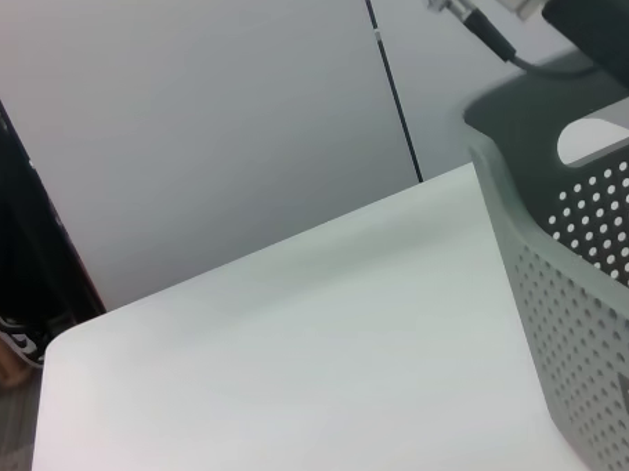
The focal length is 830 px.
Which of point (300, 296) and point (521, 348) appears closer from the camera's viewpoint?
point (521, 348)

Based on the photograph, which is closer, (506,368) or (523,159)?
(523,159)

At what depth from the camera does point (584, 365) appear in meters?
0.370

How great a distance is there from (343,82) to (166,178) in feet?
0.725

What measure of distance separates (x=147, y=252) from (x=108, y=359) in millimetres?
242

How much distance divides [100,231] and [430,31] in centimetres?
42.2

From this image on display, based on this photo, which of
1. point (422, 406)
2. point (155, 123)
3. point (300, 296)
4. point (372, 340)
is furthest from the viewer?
point (155, 123)

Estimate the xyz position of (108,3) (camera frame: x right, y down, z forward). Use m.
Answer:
(-0.204, -0.231, 0.841)

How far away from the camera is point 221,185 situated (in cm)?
93.8

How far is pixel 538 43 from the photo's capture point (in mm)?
897

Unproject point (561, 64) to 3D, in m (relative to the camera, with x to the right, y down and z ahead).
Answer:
(0.132, -0.092, 0.444)

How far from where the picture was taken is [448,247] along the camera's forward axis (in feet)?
2.288

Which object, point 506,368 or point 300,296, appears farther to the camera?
point 300,296

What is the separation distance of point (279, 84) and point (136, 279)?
275 mm

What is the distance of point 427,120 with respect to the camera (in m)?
0.948

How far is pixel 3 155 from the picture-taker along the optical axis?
47.31 inches

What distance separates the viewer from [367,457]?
0.501 meters

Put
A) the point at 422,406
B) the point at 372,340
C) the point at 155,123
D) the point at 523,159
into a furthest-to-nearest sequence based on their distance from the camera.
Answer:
the point at 155,123 > the point at 372,340 > the point at 422,406 > the point at 523,159

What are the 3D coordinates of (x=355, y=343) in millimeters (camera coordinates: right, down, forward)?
(30, 79, 615)

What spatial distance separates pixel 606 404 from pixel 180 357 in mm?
401

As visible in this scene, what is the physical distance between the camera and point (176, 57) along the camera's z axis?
0.874 m

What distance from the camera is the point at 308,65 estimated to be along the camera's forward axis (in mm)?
902

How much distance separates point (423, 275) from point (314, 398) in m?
0.154
